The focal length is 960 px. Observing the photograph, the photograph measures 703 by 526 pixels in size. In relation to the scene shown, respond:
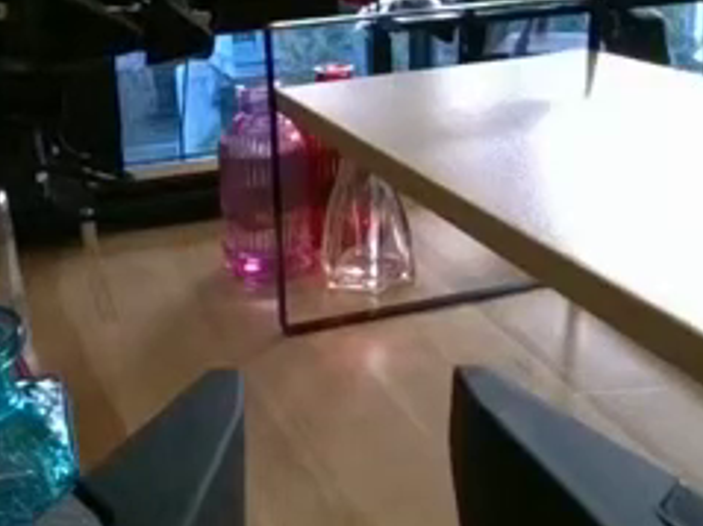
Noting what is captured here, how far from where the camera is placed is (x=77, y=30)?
1.693ft

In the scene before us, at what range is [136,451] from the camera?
3.12 inches

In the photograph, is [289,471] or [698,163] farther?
[289,471]

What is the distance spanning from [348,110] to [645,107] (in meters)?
0.137

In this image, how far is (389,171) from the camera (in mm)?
381

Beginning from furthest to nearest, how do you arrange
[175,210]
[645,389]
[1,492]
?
[175,210], [645,389], [1,492]

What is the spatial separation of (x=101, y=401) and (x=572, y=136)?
0.896 ft

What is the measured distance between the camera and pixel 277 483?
42.9 centimetres

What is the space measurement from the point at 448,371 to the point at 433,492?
11.3cm

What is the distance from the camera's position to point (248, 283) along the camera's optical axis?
645mm

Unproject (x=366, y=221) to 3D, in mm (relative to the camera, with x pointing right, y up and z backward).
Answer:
(8, 27, -632)

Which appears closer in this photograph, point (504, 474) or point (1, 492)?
point (504, 474)

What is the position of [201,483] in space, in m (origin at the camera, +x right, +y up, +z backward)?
(-0.012, -0.017, -0.074)

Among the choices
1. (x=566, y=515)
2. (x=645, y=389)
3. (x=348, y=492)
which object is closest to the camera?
(x=566, y=515)

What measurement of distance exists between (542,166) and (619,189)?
38mm

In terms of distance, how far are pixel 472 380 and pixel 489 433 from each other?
0.033 feet

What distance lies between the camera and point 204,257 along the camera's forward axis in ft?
2.260

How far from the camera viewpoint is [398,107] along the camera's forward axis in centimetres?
46.9

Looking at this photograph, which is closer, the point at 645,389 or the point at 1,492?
the point at 1,492

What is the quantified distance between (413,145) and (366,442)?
149 mm

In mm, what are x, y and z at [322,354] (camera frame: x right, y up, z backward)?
(-18, -52, -546)

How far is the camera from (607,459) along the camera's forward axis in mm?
81

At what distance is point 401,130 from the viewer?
1.391ft
